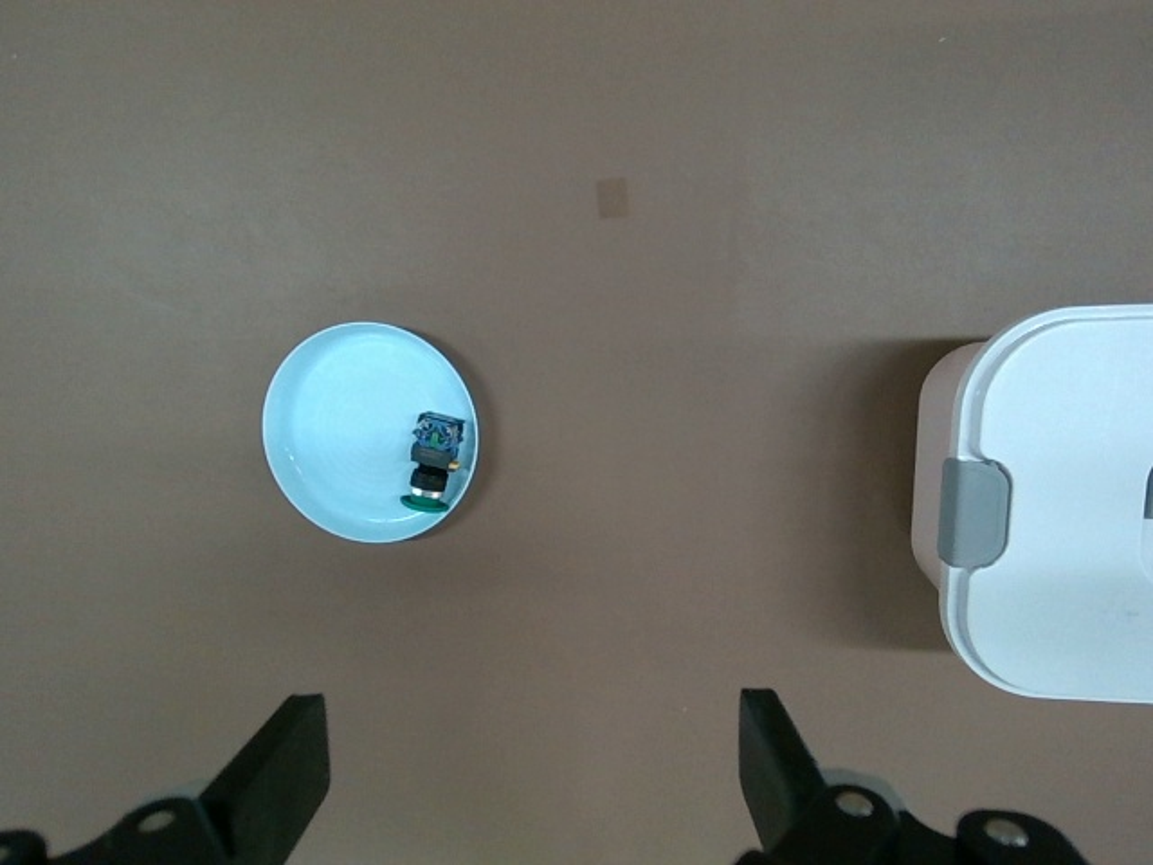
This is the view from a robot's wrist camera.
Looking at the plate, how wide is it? It measures about 18.5 cm.
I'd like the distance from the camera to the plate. The depth is 59.1 cm.
